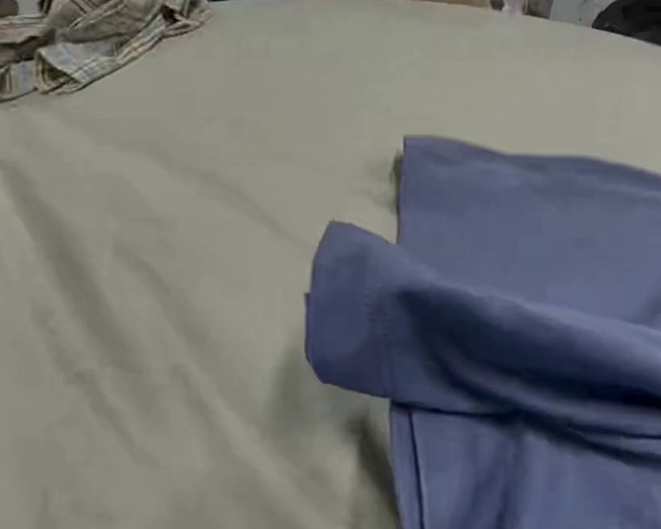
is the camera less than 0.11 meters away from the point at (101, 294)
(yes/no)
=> No
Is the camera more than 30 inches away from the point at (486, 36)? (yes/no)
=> No
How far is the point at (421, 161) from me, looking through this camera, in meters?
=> Around 0.267 meters.
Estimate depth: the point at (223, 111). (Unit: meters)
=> 0.358 meters from the camera.
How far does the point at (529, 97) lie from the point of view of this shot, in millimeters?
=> Estimated at 365 millimeters.
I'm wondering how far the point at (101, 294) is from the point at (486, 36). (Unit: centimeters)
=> About 54.0 centimeters, straight-line.
